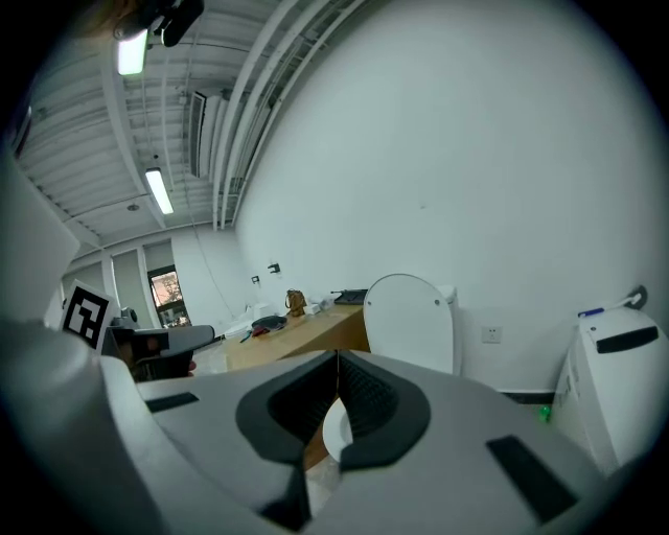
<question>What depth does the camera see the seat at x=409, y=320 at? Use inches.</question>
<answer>About 21 in.</answer>
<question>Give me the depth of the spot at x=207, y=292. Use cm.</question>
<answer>About 276 cm.</answer>
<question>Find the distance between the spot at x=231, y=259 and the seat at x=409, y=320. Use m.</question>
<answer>About 3.72 m.</answer>
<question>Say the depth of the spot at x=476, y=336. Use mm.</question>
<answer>About 540 mm.</answer>
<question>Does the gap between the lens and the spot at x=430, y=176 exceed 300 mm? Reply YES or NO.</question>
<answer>YES.</answer>
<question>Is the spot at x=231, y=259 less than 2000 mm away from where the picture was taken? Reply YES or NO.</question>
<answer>NO.</answer>
